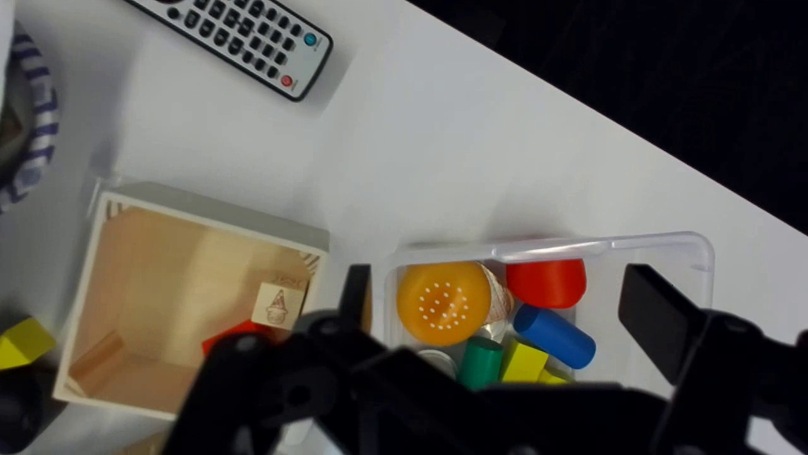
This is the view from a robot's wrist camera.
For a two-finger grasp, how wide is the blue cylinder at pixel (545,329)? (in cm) Best guess: 2.8 cm.
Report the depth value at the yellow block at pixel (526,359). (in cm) About 36.4 cm from the camera.
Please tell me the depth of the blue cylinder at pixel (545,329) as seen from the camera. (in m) Estimated at 0.352 m.
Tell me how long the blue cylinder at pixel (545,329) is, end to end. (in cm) Somewhere around 6.7 cm.
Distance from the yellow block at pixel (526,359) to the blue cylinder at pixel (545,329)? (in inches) 1.2 in
